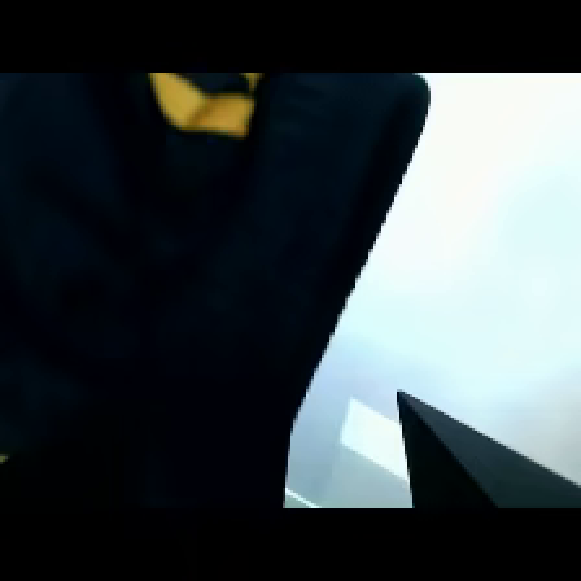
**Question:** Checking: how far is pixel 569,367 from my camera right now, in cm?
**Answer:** The camera depth at pixel 569,367 is 17.4cm.

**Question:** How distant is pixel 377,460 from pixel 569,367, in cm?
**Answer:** The Euclidean distance from pixel 569,367 to pixel 377,460 measures 6.7cm.

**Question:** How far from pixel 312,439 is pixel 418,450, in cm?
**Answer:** The distance of pixel 418,450 from pixel 312,439 is about 6.4cm.

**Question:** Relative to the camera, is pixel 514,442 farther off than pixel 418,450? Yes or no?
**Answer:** yes

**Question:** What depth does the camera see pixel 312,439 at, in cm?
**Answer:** Looking through the camera, pixel 312,439 is about 20.9cm away.

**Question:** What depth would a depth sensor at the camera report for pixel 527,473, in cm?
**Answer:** Relative to the camera, pixel 527,473 sits at a depth of 11.6cm.

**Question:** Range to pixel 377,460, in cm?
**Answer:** From the lens, pixel 377,460 is about 20.2cm away.

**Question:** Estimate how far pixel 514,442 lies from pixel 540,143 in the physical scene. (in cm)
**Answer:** From pixel 540,143 to pixel 514,442 it is 8.8cm.

